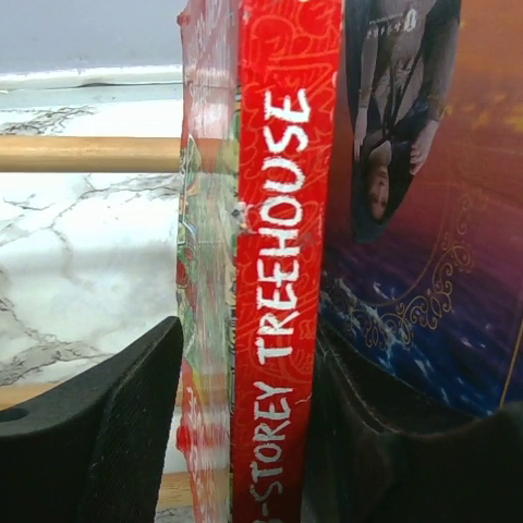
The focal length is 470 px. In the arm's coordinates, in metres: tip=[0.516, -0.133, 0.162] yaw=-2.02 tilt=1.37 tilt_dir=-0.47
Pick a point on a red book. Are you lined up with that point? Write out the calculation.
Red book: at (260, 46)
Going straight down, the gripper lands at: (240, 325)
Error right in the picture ≈ -0.007 m (measured parallel to the ground, though from here the point appears right of the landing spot)
Error up in the picture ≈ 0.009 m
Picture right, in the arm's axes = (cos(yaw), sin(yaw)) = (cos(-2.02), sin(-2.02)) = (-0.434, -0.901)
Picture up, in the arm's axes = (-sin(yaw), cos(yaw)) = (0.901, -0.434)
Move = error right × picture right + error up × picture up = -0.007 × (-0.434, -0.901) + 0.009 × (0.901, -0.434) = (0.011, 0.002) m
Goal = tip + move = (0.516, -0.133) + (0.011, 0.002) = (0.527, -0.131) m
Distance to move = √(0.011² + 0.002²) = 0.011 m
Lined up (within 0.02 m)? 0.011 < 0.02, so yes
